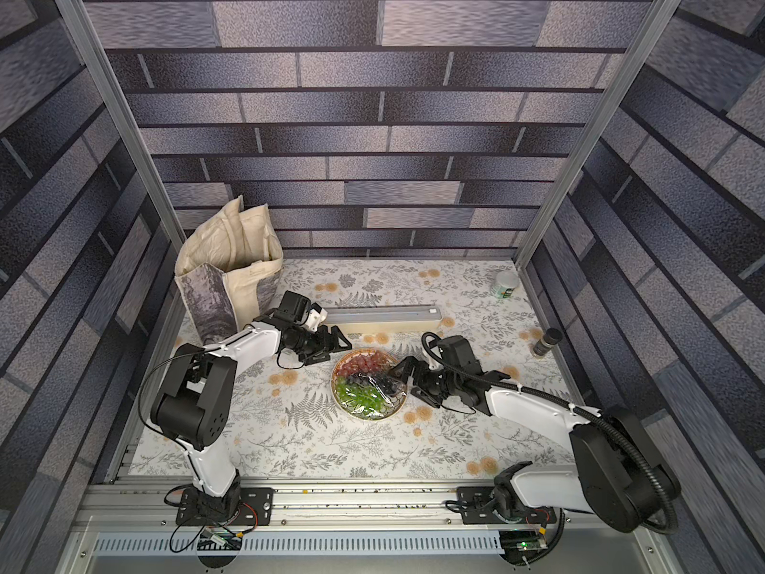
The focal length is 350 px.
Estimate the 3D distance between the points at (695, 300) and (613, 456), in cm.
43.6
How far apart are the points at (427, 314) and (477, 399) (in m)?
0.39
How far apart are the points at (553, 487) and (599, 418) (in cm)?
16.3
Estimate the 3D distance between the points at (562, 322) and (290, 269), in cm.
87.7
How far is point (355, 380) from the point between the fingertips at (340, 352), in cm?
8.1
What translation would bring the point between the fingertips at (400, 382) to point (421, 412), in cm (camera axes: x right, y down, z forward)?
5.7, 7.7, 0.8
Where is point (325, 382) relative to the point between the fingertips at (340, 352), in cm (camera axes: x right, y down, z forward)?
-3.9, 8.6, 3.0
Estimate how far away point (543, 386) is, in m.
0.93
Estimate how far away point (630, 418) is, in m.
0.46
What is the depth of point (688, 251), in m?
0.67
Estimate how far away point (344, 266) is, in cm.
122.1
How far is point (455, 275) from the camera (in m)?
1.19
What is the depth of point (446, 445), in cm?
84.2
